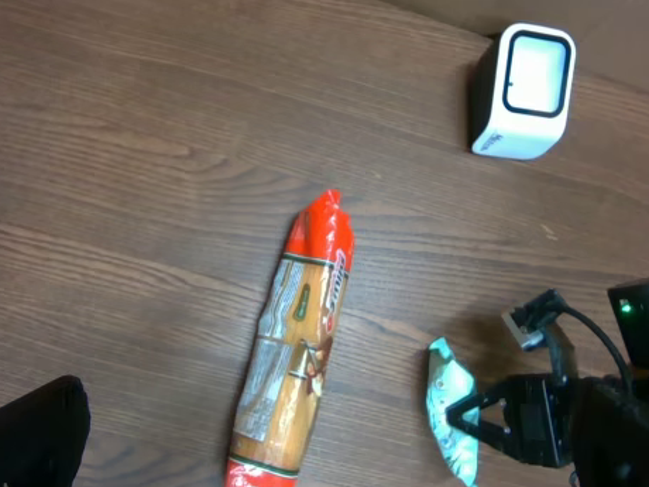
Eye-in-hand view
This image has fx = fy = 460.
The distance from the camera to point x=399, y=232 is 494 mm.
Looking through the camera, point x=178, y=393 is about 418 mm away.
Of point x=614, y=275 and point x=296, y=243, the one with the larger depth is point x=614, y=275.
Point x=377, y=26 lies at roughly 546 mm from the camera.
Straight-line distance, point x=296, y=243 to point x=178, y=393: 175 mm.
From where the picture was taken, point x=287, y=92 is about 504 mm away.
